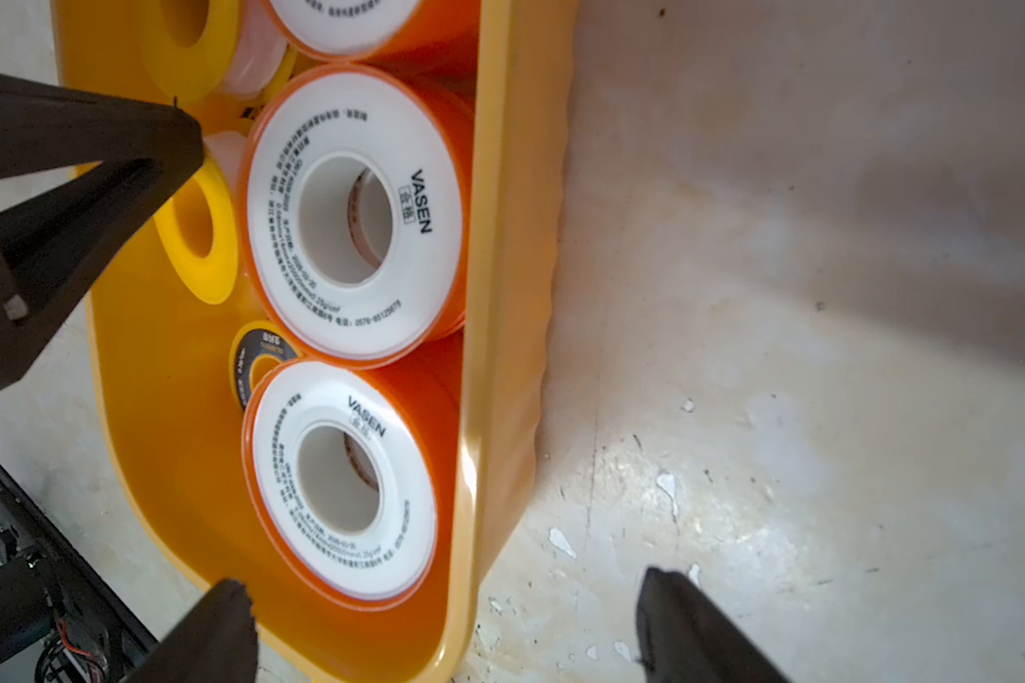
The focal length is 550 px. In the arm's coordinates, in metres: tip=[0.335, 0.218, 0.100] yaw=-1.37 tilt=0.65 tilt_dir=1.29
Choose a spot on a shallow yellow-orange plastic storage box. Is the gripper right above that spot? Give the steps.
Shallow yellow-orange plastic storage box: pixel (387, 657)
Where the gripper would land: (616, 427)
Offset right in the picture ≈ -0.043 m
Offset up in the picture ≈ -0.054 m
Picture right, in the arm's axes = (cos(yaw), sin(yaw)) = (cos(-1.37), sin(-1.37)) = (0.199, -0.980)
Picture up, in the arm's axes = (-sin(yaw), cos(yaw)) = (0.980, 0.199)
Move = offset right × picture right + offset up × picture up = -0.043 × (0.199, -0.980) + (-0.054) × (0.980, 0.199) = (-0.061, 0.031) m
Goal = tip + move = (0.335, 0.218) + (-0.061, 0.031) = (0.274, 0.249) m
Distance to move = √((-0.061)² + 0.031²) = 0.068 m
Lined up (within 0.02 m)? 0.068 ≥ 0.02, so no
